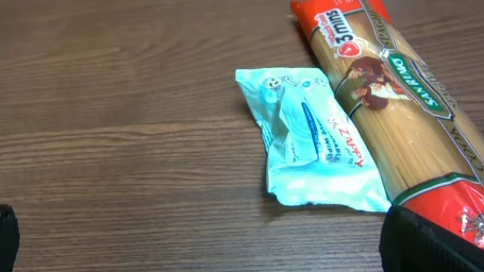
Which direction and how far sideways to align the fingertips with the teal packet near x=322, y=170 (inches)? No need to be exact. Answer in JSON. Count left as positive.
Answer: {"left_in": -4}
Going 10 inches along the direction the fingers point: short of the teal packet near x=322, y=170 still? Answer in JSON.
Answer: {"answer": false}
